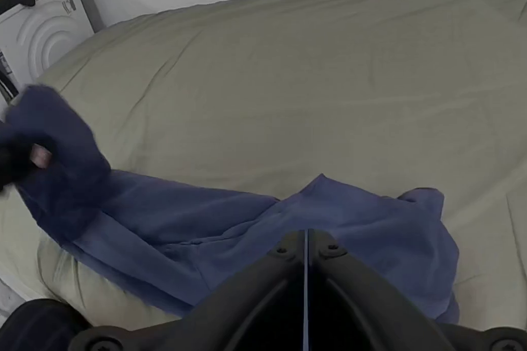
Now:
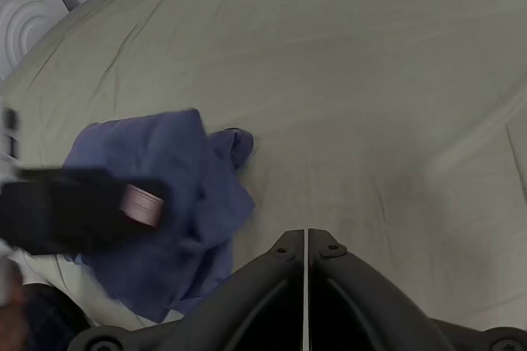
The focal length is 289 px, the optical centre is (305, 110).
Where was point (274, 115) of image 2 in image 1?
[299, 172]
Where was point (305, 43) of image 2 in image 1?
[329, 105]
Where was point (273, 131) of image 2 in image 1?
[297, 187]
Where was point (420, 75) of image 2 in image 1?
[432, 144]
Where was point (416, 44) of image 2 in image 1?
[431, 114]
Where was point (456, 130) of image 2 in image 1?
[461, 197]
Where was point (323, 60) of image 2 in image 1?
[345, 124]
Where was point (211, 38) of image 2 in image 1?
[240, 89]
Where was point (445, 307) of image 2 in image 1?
hidden
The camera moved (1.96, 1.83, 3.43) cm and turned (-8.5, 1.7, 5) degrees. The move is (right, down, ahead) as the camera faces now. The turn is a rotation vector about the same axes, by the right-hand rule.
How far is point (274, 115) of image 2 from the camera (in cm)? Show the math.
Same point in image 1: (299, 172)
Lens distortion: small
Without the rotation = (299, 172) rotated by (8.5, -1.7, -5) degrees = (294, 129)
Shift in x = 294 − 274 = 20 px
Pixels from centre = 294 − 305 = -11 px
Depth = (focal length × move right − pixels from centre × move ahead) ÷ shift = (289 × 1.96 − (-11) × 3.43) ÷ 20 = (566.44 − (-37.73)) ÷ 20 = 604.17 ÷ 20 = 30.2 cm
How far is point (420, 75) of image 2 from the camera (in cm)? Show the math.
Same point in image 1: (432, 144)
Lens distortion: too large to triangulate
Depth by eye ≈ 29.8 cm
